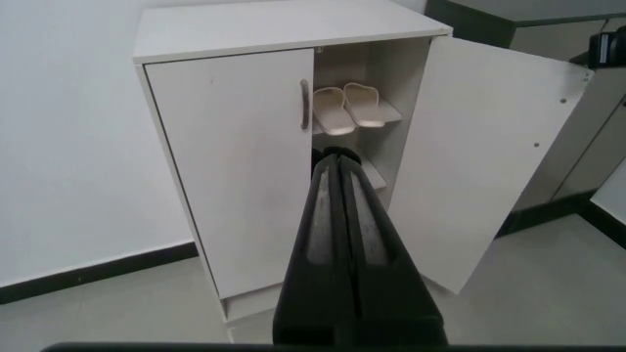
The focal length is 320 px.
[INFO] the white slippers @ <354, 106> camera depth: 76 centimeters
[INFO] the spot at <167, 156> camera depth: 53 centimeters
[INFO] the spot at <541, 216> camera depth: 129 centimeters
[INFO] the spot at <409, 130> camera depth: 72 centimeters
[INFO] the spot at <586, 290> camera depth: 114 centimeters
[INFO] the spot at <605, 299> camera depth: 112 centimeters
